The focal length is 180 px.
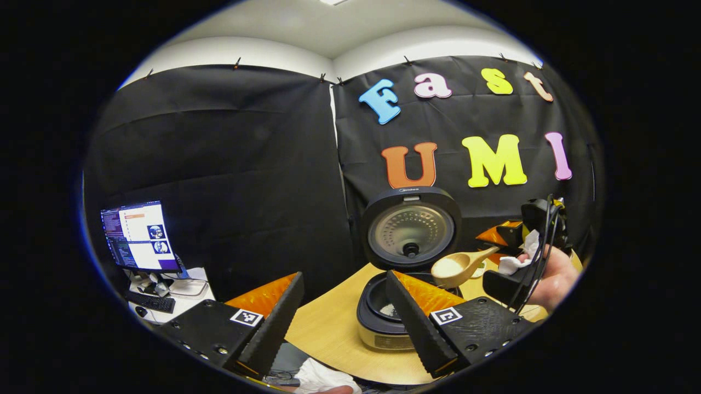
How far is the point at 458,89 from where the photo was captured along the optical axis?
0.637 meters

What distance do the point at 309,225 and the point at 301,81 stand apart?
3.452 ft

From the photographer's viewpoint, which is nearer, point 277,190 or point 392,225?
point 392,225

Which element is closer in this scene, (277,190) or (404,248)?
(404,248)

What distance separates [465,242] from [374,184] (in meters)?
0.597

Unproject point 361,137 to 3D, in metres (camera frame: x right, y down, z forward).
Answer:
(0.082, -0.423, 1.006)

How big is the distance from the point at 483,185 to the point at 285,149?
1.009m

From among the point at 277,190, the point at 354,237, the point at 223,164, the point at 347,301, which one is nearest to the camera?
the point at 347,301

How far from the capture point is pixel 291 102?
0.850 m

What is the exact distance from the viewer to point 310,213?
951mm

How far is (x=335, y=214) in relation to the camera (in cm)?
106.5

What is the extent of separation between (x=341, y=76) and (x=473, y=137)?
1138 millimetres

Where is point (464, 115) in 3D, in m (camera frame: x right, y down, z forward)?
(0.600, -0.481, 0.653)

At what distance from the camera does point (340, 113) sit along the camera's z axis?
1.065 metres

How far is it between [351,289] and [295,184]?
0.643 m

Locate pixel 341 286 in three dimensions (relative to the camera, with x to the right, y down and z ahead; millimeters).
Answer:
(-22, 355, 547)

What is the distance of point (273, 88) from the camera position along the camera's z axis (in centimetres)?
75.8

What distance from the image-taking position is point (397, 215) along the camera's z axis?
34.5cm

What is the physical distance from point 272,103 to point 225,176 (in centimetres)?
51.7

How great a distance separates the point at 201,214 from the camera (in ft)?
1.874

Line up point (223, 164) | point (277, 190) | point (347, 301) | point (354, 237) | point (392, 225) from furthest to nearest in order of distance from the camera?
point (354, 237), point (277, 190), point (223, 164), point (347, 301), point (392, 225)

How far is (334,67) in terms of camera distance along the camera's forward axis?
1.130m

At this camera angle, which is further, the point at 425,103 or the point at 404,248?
the point at 425,103
